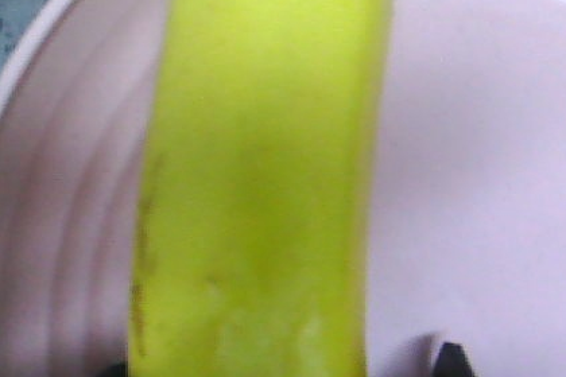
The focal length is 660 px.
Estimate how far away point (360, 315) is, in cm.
10.3
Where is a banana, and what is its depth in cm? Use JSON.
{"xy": [262, 317], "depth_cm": 9.5}
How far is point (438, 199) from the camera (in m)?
0.142
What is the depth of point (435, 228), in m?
0.141
